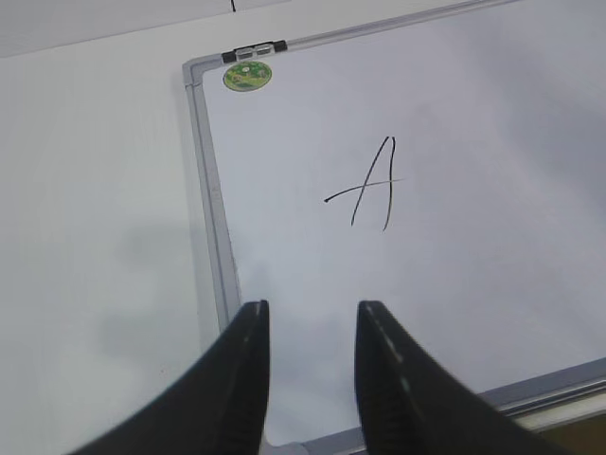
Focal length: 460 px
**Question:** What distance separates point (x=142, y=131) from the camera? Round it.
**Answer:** 47 cm.

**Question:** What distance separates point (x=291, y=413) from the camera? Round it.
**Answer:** 29 cm.

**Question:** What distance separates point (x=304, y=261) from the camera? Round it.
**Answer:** 36 cm.

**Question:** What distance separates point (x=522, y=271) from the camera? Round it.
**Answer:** 34 cm.

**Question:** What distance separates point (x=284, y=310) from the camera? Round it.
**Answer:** 34 cm.

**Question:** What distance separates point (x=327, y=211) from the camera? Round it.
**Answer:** 39 cm.

